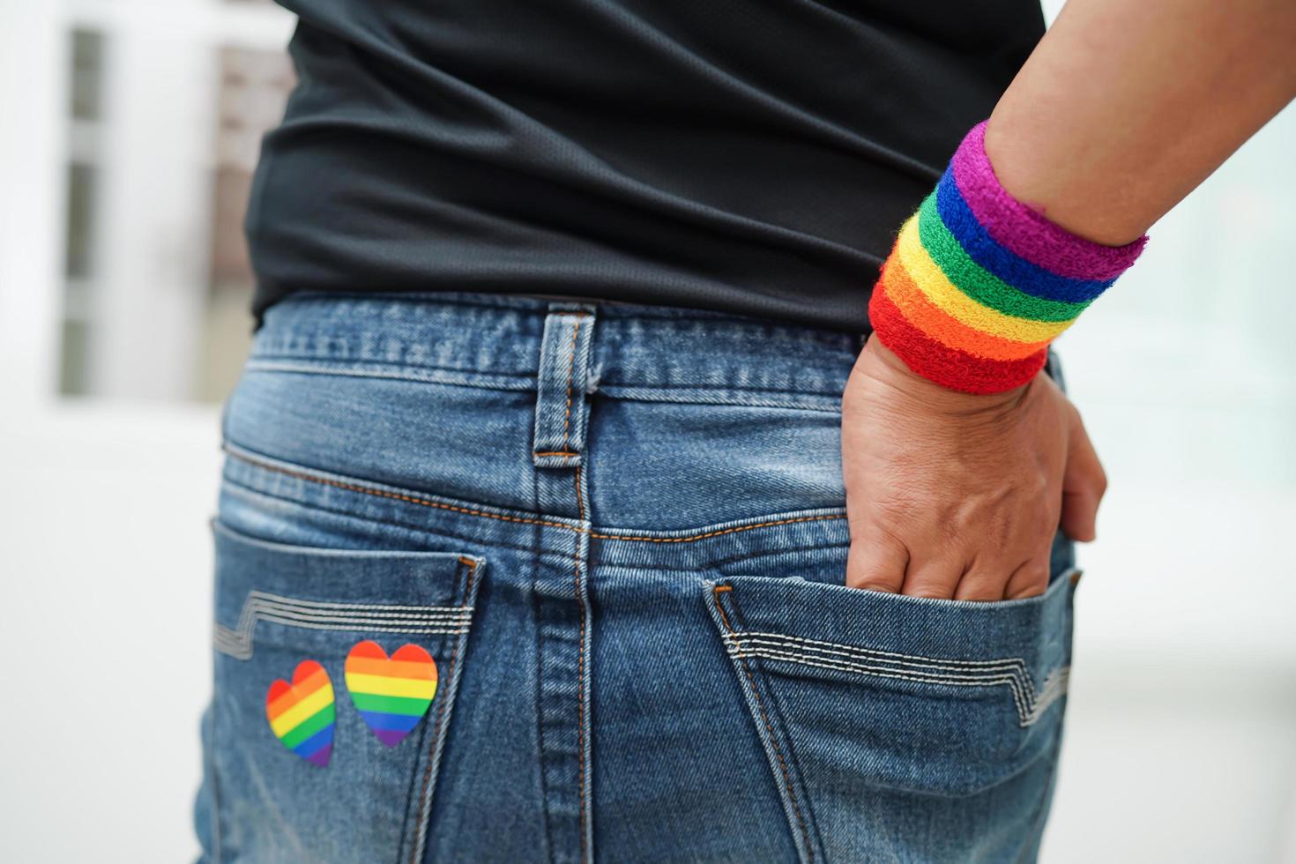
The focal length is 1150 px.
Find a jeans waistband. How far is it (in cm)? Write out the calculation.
Location: (520, 333)
Edge pixels: (261, 328), (852, 364)
Span in pixels = √((852 − 261)² + (364 − 328)²) = 592 px
True span ≈ 20.2 cm
Depth = focal length × true span / span in pixels = 1150 × 20.2 / 592 = 39.2 cm
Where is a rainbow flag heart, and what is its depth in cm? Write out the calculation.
Location: (303, 712)
Edge pixels: (298, 663), (311, 763)
Span in pixels = √((311 − 298)² + (763 − 663)²) = 101 px
True span ≈ 3.6 cm
Depth = focal length × true span / span in pixels = 1150 × 3.6 / 101 = 41.0 cm
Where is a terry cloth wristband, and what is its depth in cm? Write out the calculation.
Location: (985, 281)
Edge pixels: (887, 346), (1146, 234)
Span in pixels = √((1146 − 887)² + (346 − 234)²) = 282 px
True span ≈ 8.8 cm
Depth = focal length × true span / span in pixels = 1150 × 8.8 / 282 = 35.9 cm
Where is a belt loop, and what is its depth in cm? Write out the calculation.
Location: (562, 385)
Edge pixels: (554, 466), (570, 302)
Span in pixels = √((570 − 554)² + (466 − 302)²) = 165 px
True span ≈ 5.5 cm
Depth = focal length × true span / span in pixels = 1150 × 5.5 / 165 = 38.3 cm
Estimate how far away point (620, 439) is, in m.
0.38
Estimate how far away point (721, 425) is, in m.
0.38
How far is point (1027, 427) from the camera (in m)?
0.40
